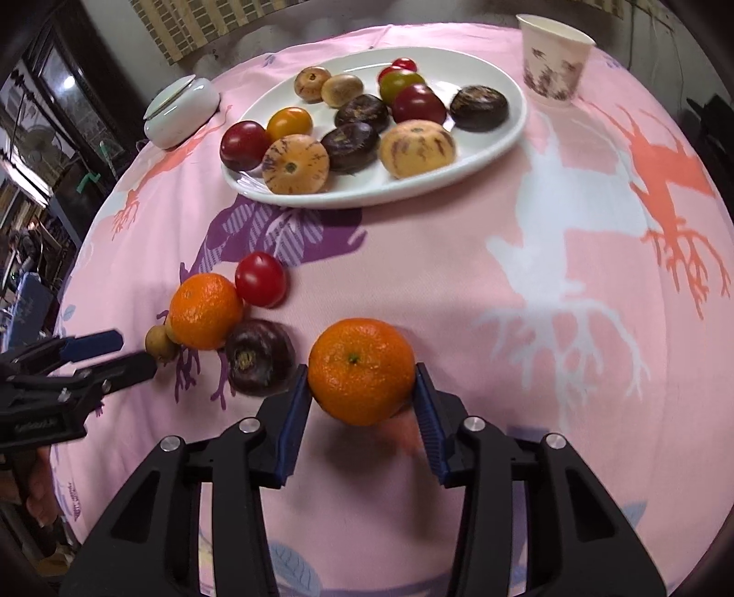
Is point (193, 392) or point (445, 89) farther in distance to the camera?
point (445, 89)

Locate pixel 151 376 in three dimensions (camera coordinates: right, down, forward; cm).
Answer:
(-12.7, 4.6, 12.9)

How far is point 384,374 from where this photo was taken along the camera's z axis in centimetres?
10.0

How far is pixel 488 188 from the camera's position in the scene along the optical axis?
156mm

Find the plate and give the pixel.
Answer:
(504, 132)

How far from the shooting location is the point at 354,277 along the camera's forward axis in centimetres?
15.7

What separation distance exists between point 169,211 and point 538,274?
340 millimetres

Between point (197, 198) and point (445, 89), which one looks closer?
point (445, 89)

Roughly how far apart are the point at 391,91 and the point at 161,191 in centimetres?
29.6

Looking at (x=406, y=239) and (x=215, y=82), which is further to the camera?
(x=215, y=82)

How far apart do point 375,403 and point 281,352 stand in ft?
0.185

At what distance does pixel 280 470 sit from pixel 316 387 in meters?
0.043

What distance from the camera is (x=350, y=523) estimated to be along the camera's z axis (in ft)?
0.353

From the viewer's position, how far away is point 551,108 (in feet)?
0.561

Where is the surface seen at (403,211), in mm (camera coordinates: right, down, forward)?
(24, -55, 166)

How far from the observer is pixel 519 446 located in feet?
0.223

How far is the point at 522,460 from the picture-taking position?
0.204 feet

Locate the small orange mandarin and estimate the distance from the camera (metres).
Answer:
(361, 369), 0.099 metres

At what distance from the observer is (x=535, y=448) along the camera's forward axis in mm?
66
